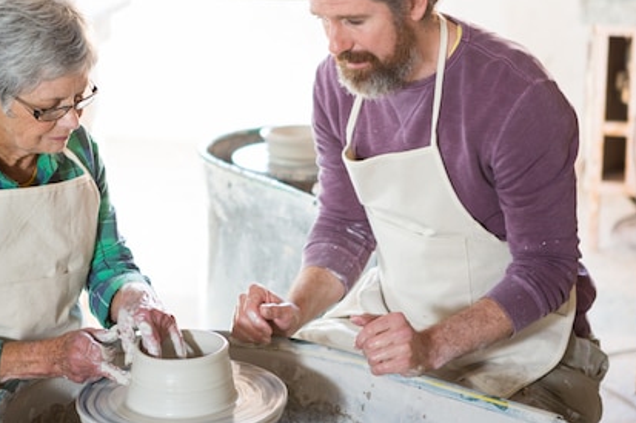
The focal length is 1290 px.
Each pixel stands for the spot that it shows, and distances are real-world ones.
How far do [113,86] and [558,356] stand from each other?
4.96m

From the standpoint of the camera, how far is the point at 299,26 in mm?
6832

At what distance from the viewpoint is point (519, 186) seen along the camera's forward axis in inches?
99.0

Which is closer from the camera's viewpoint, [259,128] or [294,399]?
[294,399]

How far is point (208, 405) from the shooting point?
2.19 m

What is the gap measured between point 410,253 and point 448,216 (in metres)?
0.12

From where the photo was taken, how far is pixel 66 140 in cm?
245

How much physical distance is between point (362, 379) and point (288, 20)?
183 inches

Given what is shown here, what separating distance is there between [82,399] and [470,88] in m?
0.96

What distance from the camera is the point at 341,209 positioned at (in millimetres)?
2857

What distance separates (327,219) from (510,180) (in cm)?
51

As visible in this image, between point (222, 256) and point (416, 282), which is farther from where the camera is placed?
point (222, 256)

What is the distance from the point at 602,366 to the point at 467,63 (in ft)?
2.32

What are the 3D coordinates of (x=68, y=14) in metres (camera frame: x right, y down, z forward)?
(-0.45, -0.36, 2.31)

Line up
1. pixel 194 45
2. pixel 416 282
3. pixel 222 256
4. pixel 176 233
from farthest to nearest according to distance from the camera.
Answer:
pixel 194 45, pixel 176 233, pixel 222 256, pixel 416 282

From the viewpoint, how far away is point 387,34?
2.52 metres

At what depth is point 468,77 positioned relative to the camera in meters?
2.56

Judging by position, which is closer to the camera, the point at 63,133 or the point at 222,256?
the point at 63,133

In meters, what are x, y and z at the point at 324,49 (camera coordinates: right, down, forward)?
(0.03, -0.86, 6.85)

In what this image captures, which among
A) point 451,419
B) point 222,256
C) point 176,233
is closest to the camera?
point 451,419

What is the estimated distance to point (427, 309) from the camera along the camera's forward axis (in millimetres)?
2703

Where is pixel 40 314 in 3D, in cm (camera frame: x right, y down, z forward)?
(-53, 20, 248)

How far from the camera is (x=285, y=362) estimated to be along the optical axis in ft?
8.12
